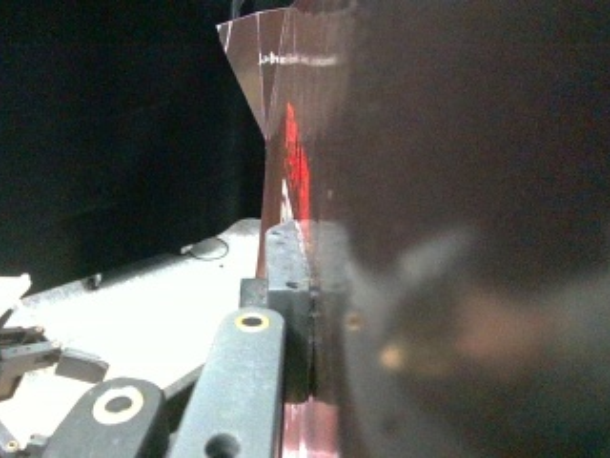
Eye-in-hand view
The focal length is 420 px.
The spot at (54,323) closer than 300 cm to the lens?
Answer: Yes
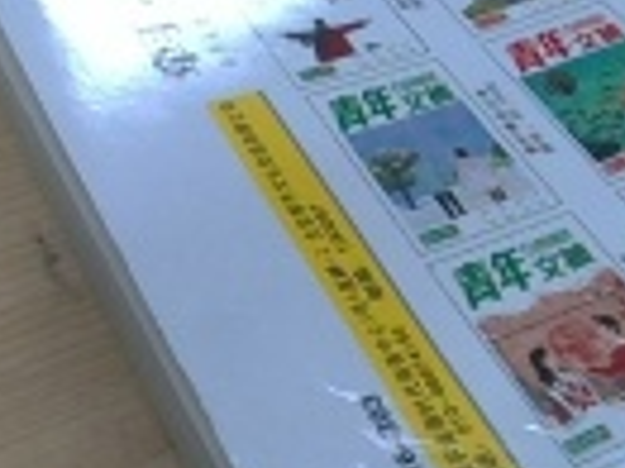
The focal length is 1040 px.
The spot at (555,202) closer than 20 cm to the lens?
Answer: Yes
